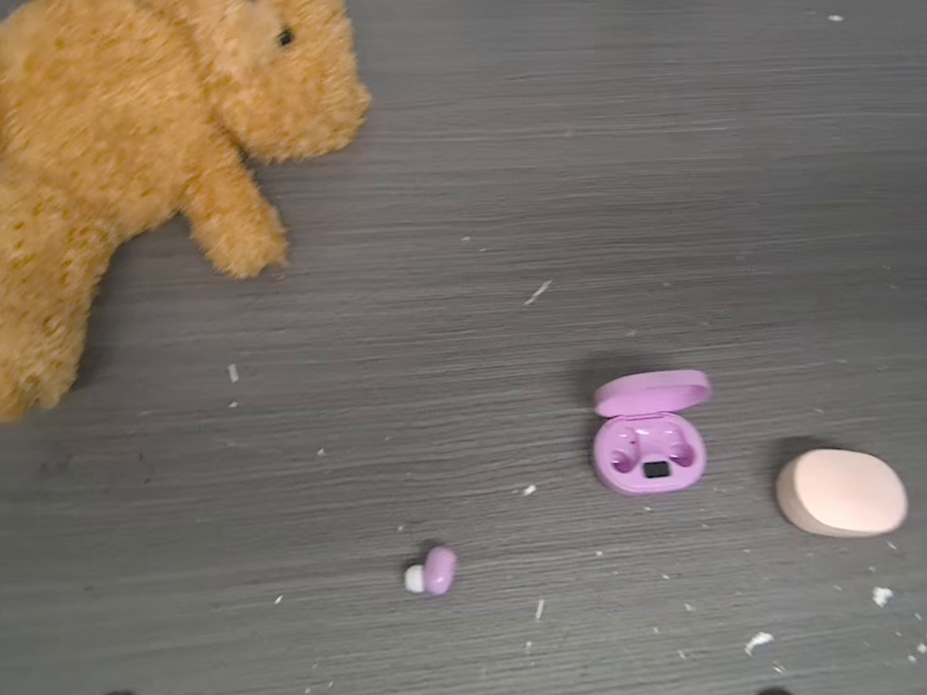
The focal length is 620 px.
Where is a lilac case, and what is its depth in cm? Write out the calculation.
Pixel: (648, 445)
Edge pixels: (647, 494), (653, 372)
Apparent size = sqrt((653 - 647)**2 + (494 - 372)**2) = 122 px
True size ~ 6.1 cm
Distance = focal length * true size / apparent size = 620 * 6.1 / 122 = 31.0 cm
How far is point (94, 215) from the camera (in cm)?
32.9
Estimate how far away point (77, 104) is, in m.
0.317
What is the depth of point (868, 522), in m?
0.322
